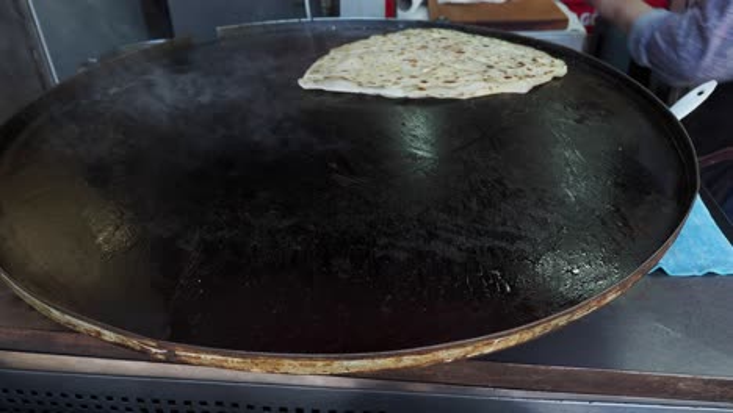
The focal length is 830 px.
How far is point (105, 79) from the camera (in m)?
1.220
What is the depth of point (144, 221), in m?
0.941
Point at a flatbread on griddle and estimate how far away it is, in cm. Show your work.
Pixel: (433, 66)
Edge pixels: (298, 82), (564, 63)
Size in the image = √((564 - 298)² + (82 - 63)²) = 267 px
Physical size ≈ 40.0 cm
Distance from the camera = focal length · physical size / size in the image = 830 · 40.0 / 267 = 124.3 cm
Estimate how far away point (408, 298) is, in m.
0.862
